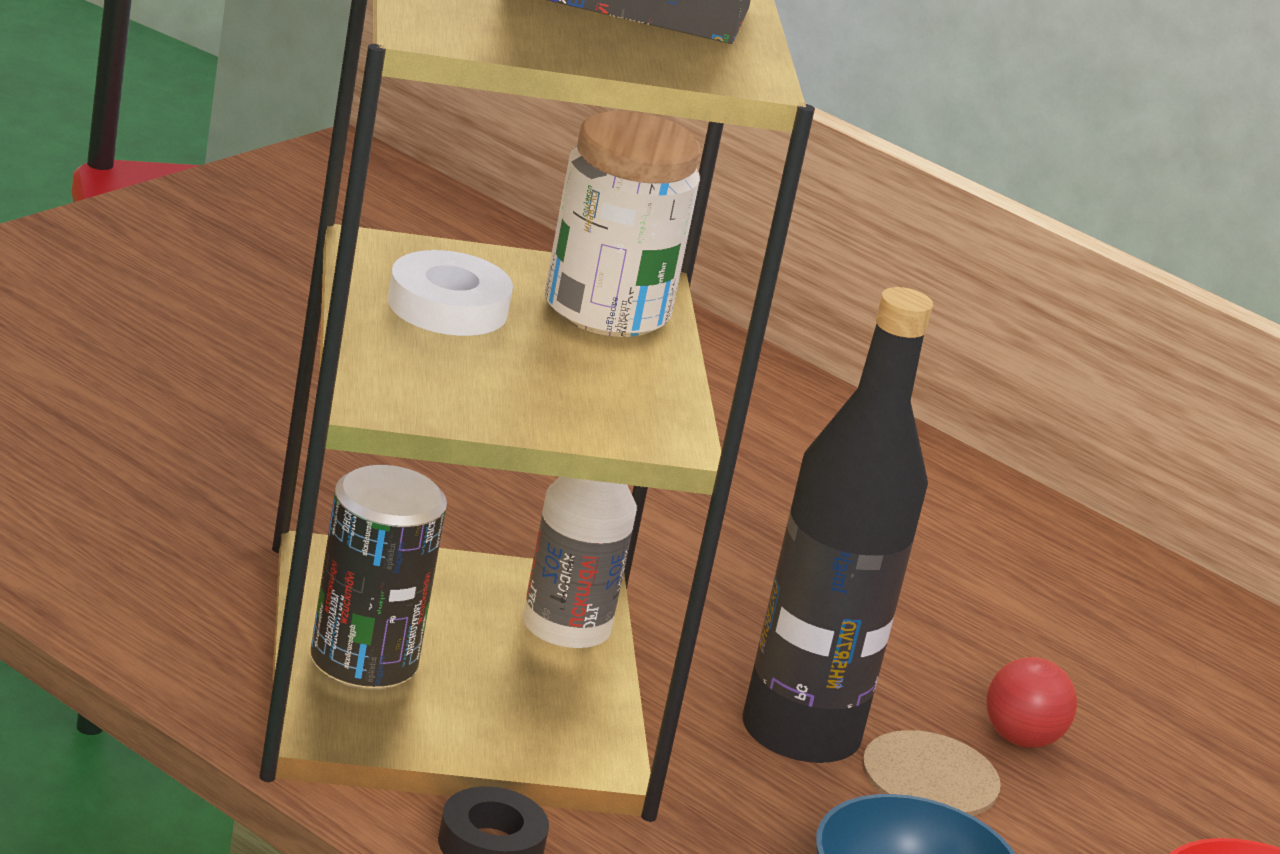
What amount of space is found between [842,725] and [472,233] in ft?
2.36

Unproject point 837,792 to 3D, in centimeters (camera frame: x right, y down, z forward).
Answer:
(11.9, 22.1, 189.2)

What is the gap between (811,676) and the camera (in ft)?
6.19

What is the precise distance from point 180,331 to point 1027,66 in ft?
6.81

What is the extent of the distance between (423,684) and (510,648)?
7.5 cm

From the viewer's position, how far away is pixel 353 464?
213.3cm

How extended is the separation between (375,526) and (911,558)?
48.6 centimetres

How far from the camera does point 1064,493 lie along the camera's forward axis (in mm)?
2280

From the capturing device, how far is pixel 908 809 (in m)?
1.83

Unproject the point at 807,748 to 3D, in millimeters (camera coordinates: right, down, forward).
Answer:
(102, 196, 1910)

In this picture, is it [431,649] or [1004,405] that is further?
[1004,405]

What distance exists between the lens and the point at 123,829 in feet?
10.12

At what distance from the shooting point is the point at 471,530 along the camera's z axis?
2.08 m

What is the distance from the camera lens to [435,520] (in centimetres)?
182.7

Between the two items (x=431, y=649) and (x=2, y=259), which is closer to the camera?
(x=431, y=649)

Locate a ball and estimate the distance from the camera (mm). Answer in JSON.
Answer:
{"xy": [1031, 702], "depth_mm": 1940}

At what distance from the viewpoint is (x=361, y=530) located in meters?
1.82

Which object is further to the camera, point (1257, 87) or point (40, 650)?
point (1257, 87)

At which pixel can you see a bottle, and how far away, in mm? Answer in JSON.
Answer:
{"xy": [844, 554], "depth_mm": 1845}
